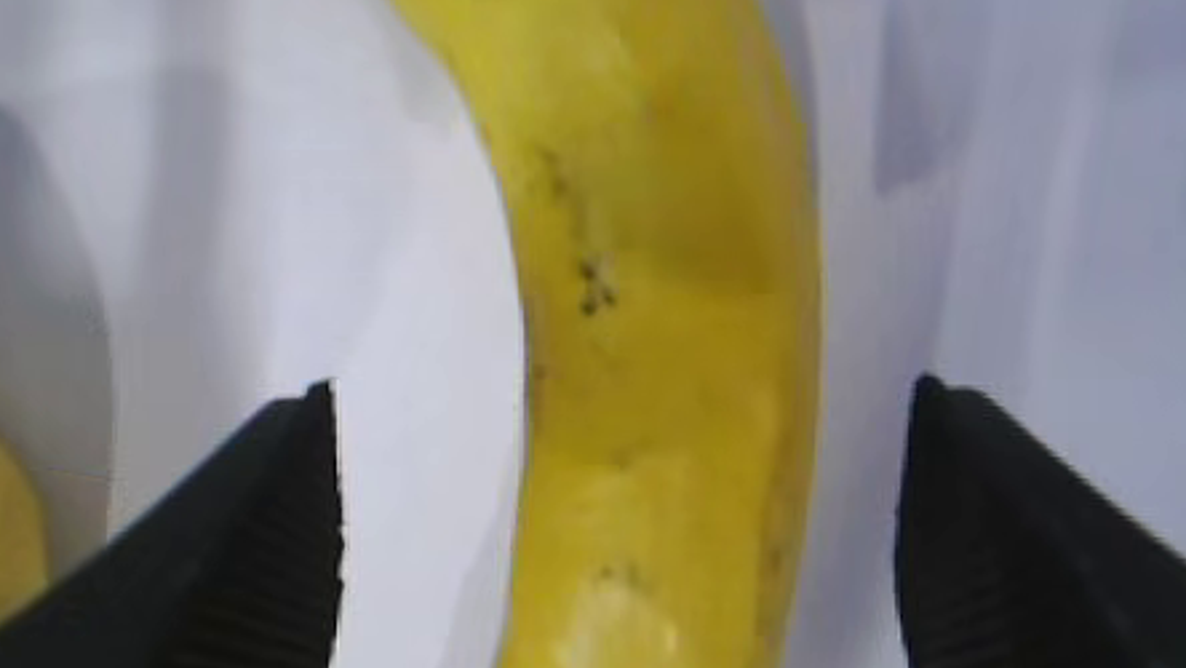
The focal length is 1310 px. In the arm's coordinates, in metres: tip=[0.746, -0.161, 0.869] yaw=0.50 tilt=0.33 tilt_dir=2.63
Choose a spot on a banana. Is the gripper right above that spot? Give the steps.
Banana: pixel (634, 335)
Spot straight below the gripper: (626, 447)
Gap right in the image: about 0.000 m
Gap up in the image: about 0.011 m
Image right, in the arm's axes = (cos(yaw), sin(yaw)) = (cos(0.50), sin(0.50)) = (0.878, 0.479)
Image up, in the arm's axes = (-sin(yaw), cos(yaw)) = (-0.479, 0.878)
Move = gap right * image right + gap up * image up = 0.000 * (0.878, 0.479) + 0.011 * (-0.479, 0.878) = (-0.005, 0.010) m
New position = tip + move = (0.746, -0.161) + (-0.005, 0.010) = (0.741, -0.151) m
Distance to move = sqrt((-0.005)^2 + 0.010^2) = 0.011 m
Lined up (within 0.02 m)? 0.011 < 0.02, so yes
